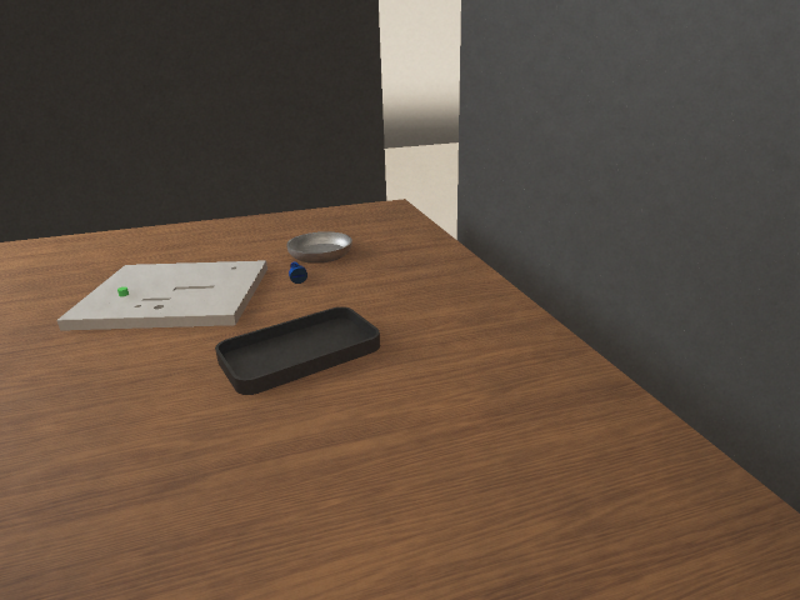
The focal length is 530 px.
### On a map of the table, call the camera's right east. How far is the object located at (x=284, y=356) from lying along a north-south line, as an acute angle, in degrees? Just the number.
58

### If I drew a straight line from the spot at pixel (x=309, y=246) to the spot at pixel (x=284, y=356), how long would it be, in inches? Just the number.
12.1

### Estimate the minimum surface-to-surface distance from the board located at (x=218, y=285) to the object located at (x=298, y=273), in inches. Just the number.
1.4

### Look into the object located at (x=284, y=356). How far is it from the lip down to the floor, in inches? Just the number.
0.5

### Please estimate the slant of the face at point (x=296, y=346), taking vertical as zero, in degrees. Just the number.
90

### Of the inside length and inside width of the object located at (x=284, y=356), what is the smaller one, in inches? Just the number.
3.1

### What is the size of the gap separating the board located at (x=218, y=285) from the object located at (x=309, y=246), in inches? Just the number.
1.5

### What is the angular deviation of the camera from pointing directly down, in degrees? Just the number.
64

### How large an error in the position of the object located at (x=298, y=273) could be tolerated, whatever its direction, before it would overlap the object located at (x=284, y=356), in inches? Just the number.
4.5

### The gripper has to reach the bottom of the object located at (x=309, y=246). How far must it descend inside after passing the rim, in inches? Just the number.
0.6

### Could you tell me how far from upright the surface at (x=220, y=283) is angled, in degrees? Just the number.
90

